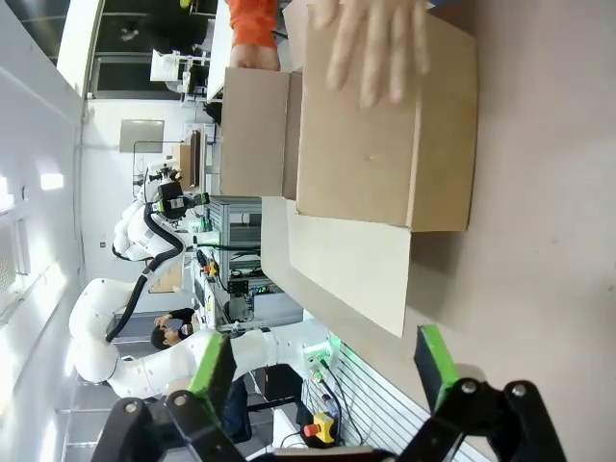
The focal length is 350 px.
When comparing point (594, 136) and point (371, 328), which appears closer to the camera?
point (594, 136)

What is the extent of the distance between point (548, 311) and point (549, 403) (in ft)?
0.36

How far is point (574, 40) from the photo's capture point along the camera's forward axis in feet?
0.77

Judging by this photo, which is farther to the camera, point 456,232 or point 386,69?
point 456,232

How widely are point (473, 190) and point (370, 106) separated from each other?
0.598 ft

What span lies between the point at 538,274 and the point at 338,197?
0.24 m

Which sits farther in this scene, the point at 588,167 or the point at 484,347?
the point at 484,347

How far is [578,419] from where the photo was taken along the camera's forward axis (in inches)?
9.94

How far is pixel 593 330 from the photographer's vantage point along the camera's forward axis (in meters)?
0.25

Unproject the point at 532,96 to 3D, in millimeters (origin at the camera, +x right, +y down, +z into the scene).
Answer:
(254, -160, 305)

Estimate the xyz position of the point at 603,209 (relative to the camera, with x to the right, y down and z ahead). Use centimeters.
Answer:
(28.4, -3.1, 24.3)

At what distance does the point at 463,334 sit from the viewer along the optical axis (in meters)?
0.45

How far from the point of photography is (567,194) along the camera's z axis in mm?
283

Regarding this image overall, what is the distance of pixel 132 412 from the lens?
0.09 metres

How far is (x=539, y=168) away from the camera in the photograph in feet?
1.03

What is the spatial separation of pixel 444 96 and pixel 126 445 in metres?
0.42

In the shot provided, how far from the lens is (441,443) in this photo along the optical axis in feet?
0.24
